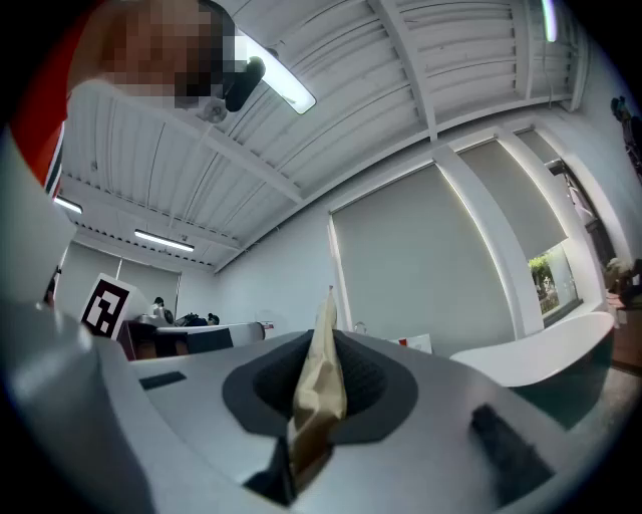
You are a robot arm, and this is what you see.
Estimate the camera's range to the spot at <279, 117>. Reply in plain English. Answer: Around 1.19 meters.
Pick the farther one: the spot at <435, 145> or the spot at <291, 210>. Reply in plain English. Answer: The farther one is the spot at <291, 210>.
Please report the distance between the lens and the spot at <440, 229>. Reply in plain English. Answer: It's roughly 1.29 meters from the lens.
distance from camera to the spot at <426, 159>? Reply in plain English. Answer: It's 1.43 meters away.
